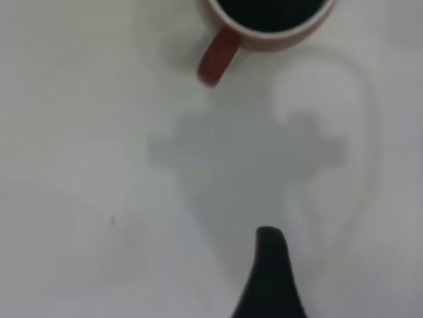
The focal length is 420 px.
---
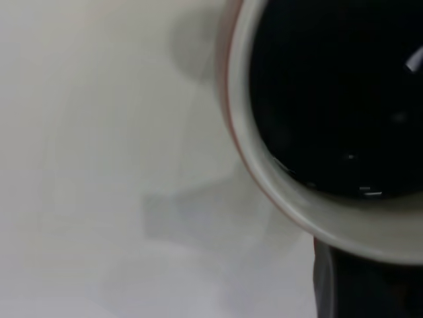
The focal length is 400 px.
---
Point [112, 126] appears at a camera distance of 19.6 cm.
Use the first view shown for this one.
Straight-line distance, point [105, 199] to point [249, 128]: 14.4 cm.
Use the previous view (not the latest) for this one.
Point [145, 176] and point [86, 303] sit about 13.9 cm from each other.
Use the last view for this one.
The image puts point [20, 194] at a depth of 21.1 cm.
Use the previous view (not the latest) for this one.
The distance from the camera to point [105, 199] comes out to 37.6 cm.
